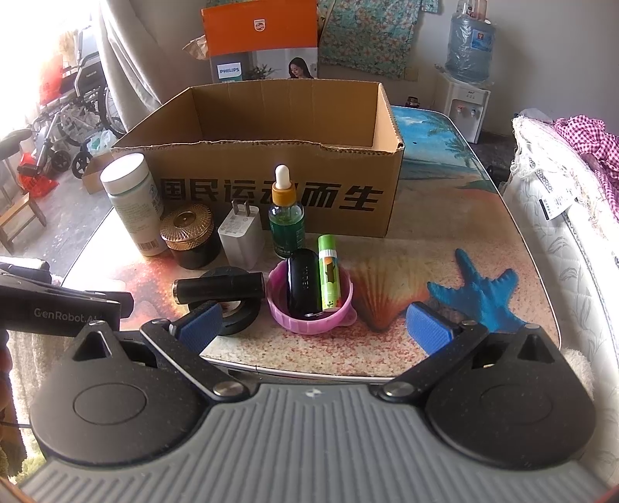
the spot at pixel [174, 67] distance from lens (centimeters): 119
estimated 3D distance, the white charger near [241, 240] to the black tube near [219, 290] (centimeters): 5
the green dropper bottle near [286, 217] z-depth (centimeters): 26
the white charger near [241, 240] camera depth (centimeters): 26
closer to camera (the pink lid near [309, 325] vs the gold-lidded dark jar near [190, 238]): pink lid
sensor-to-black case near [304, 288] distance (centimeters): 25
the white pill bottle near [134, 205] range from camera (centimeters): 25
